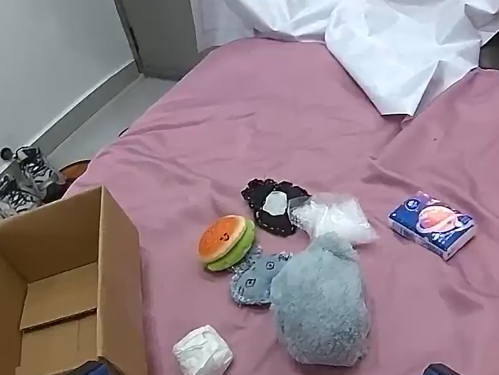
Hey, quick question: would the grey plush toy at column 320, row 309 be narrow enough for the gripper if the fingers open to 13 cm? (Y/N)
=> Y
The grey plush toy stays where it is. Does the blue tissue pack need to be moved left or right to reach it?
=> left
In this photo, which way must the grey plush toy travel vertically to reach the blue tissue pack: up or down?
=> up
